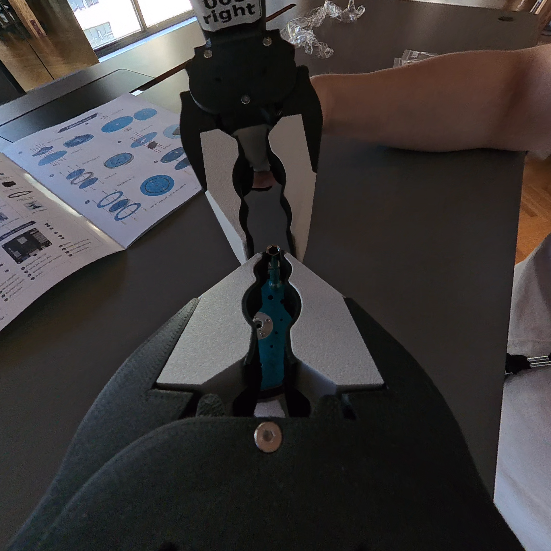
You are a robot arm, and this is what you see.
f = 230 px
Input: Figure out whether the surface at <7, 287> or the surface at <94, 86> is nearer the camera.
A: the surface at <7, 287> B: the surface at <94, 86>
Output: A
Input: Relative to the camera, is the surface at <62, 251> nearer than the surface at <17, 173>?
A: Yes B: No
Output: A
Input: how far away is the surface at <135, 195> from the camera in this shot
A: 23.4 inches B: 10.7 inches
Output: B
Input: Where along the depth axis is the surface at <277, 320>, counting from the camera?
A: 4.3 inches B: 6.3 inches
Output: B
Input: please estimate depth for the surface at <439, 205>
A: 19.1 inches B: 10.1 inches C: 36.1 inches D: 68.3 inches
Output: B
